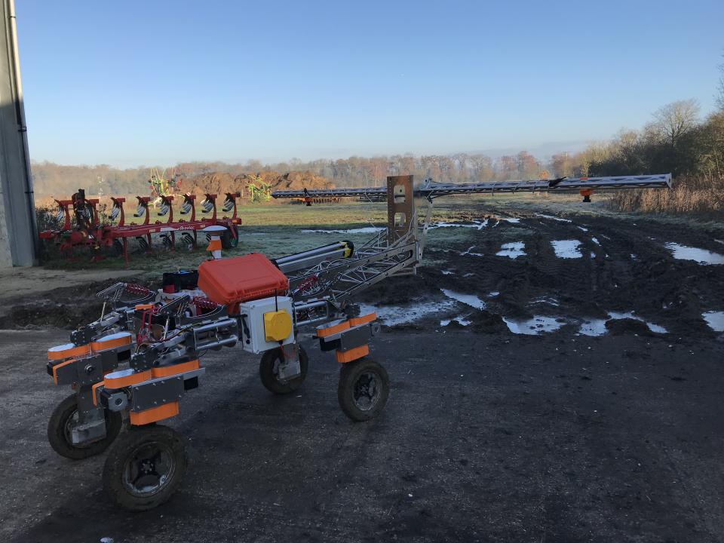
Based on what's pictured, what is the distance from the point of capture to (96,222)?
61.9 ft

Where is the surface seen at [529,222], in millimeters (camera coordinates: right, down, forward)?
(9381, -2720, 28438)

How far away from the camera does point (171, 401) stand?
418 cm

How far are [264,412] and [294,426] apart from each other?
0.58 m

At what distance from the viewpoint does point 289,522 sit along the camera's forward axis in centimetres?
397

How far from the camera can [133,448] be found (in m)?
3.97

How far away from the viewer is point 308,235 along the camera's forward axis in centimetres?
2478

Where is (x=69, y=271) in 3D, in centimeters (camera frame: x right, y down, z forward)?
(-966, 1, 1681)

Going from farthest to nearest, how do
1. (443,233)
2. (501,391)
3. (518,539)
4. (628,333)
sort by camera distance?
(443,233), (628,333), (501,391), (518,539)

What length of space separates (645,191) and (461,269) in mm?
22801

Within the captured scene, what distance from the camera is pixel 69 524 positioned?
400 centimetres

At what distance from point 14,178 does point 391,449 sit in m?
18.9

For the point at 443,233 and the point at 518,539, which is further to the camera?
the point at 443,233

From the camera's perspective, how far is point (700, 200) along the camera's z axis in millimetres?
26656

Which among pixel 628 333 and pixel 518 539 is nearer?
pixel 518 539

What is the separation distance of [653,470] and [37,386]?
298 inches

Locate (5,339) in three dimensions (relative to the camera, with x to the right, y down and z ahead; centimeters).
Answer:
(-663, 127, 946)

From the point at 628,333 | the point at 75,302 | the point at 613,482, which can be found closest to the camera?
the point at 613,482

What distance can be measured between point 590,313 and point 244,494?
833cm

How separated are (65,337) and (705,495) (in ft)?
32.8

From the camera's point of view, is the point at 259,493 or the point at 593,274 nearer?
the point at 259,493

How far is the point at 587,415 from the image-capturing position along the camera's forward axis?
5.75 meters

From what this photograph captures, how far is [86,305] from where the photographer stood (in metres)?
12.0
